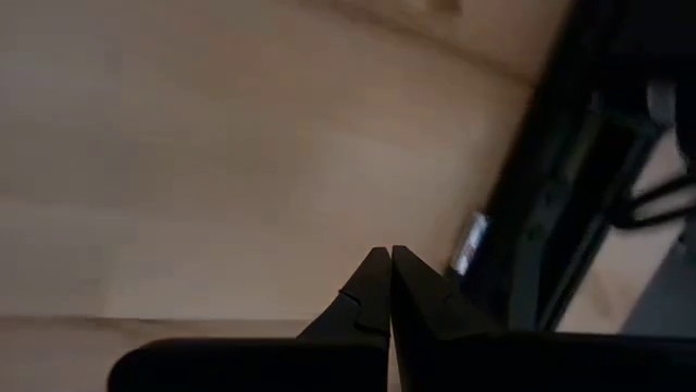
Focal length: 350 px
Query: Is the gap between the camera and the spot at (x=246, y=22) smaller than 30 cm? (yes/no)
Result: yes
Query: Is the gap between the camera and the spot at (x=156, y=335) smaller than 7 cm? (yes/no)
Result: no
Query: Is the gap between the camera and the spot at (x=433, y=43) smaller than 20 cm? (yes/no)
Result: yes
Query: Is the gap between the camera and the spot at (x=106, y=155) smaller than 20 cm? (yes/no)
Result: yes
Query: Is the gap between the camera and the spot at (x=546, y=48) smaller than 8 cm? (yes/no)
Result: no
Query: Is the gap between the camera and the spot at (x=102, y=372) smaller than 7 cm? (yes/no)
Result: no
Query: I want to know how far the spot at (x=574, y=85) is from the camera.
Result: 15.2 cm
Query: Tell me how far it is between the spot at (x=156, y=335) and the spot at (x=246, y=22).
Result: 13.5 cm
